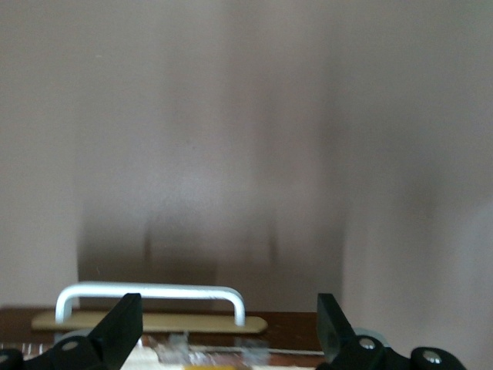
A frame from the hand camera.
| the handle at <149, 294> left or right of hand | Left. |
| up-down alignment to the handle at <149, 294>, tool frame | Down 4 cm. |
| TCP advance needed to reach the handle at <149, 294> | 10 cm. |
